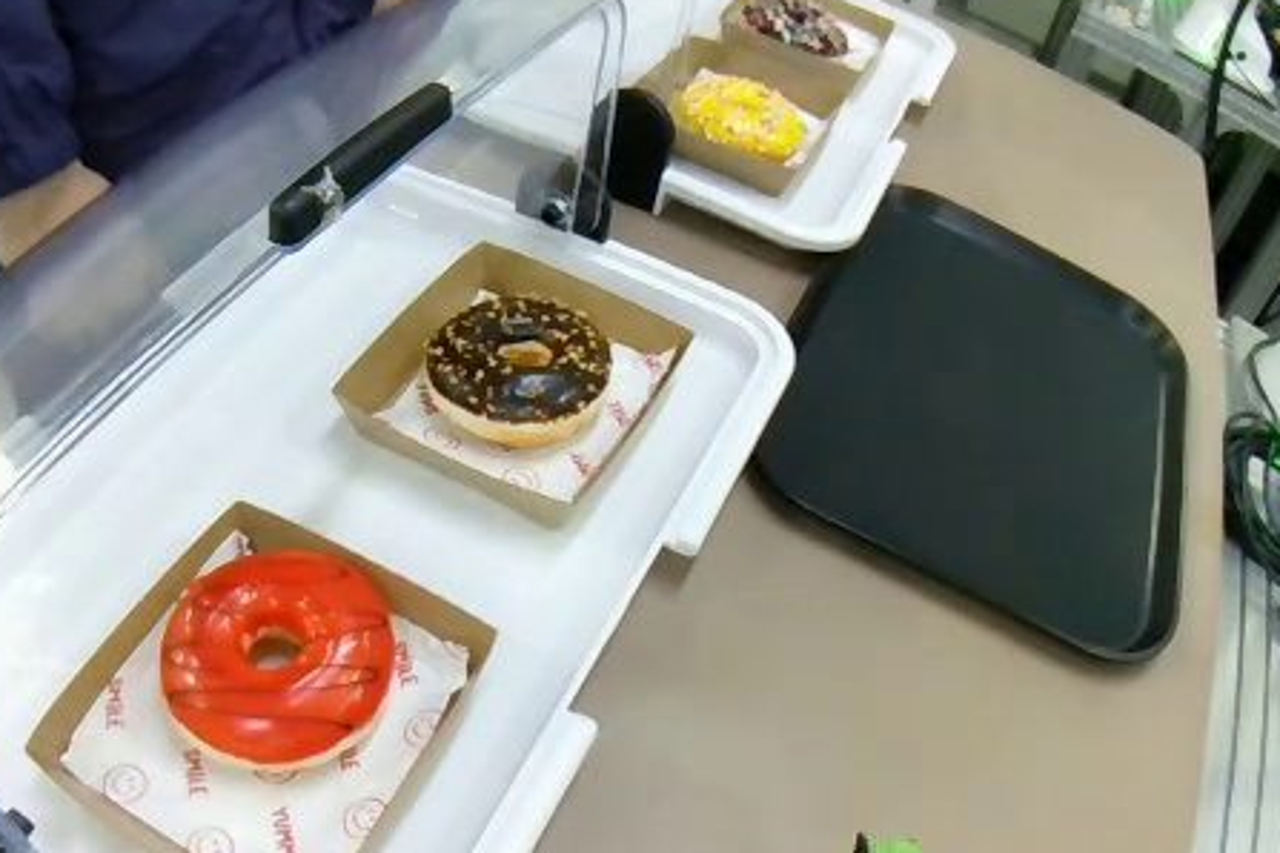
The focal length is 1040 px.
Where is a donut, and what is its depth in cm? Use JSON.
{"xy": [276, 648], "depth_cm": 40.0}
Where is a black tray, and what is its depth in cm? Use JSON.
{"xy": [977, 419], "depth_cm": 56.4}
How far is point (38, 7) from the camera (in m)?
0.48
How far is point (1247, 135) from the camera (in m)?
1.66
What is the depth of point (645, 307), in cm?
56.0
